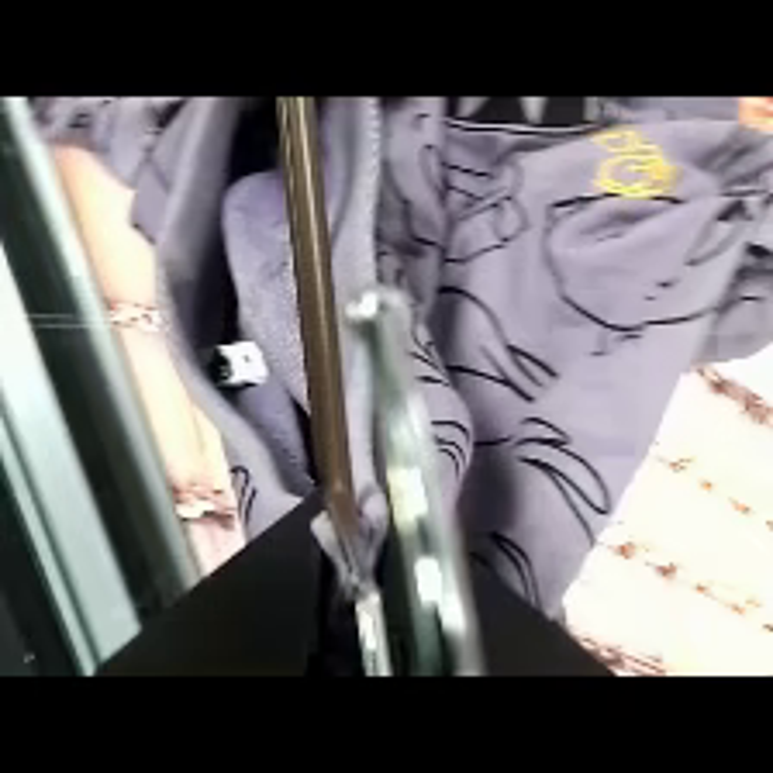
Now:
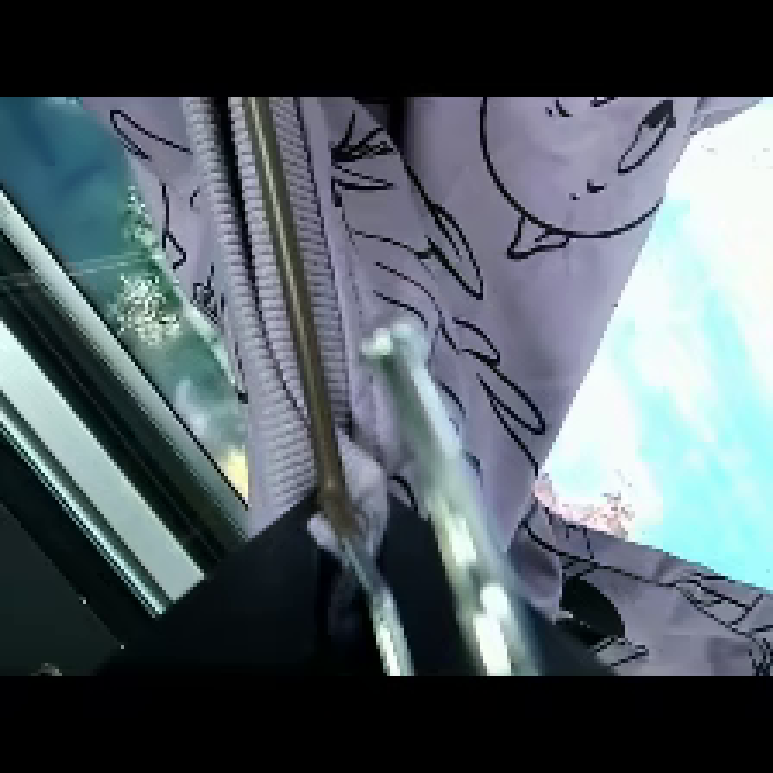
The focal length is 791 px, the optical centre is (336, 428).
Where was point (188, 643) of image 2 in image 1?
on the gripper
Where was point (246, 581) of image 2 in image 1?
on the gripper
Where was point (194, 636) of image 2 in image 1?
on the gripper
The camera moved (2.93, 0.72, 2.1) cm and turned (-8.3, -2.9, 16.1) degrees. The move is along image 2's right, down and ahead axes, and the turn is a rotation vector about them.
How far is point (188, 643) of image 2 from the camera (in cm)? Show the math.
Same point in image 1: it moves with the camera, so can't triangulate
Estimated depth: about 9.9 cm
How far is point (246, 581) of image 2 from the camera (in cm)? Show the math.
Same point in image 1: it moves with the camera, so can't triangulate
Estimated depth: about 11.4 cm
